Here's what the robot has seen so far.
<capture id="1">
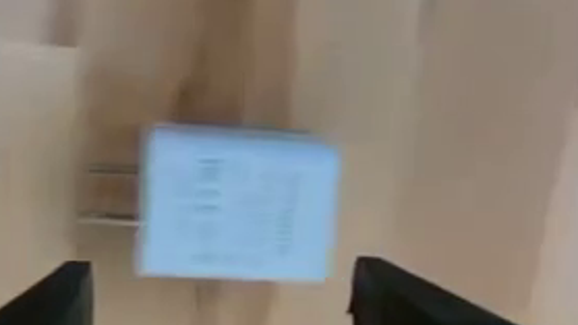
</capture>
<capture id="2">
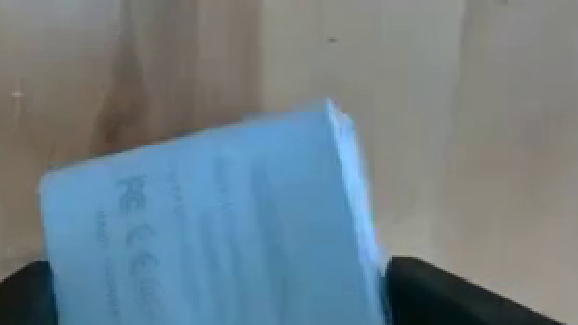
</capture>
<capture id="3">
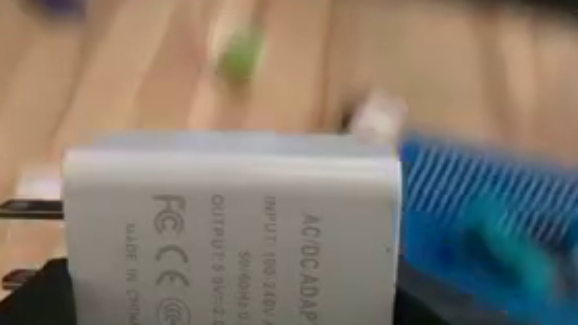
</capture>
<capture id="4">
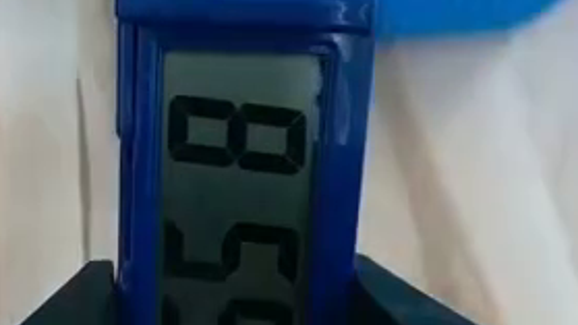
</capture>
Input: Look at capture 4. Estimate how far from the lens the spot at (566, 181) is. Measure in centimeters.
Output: 28.2 centimeters.
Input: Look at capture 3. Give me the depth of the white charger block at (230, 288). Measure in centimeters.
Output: 9.9 centimeters.
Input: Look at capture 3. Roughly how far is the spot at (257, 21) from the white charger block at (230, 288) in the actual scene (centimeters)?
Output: 54.2 centimeters.
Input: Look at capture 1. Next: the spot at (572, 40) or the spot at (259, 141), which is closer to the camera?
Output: The spot at (259, 141).
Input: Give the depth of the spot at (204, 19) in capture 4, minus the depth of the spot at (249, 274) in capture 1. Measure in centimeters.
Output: -9.4 centimeters.
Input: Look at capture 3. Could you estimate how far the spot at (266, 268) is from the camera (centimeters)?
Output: 9.8 centimeters.
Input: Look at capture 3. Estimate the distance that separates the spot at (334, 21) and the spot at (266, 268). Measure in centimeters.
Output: 57.0 centimeters.
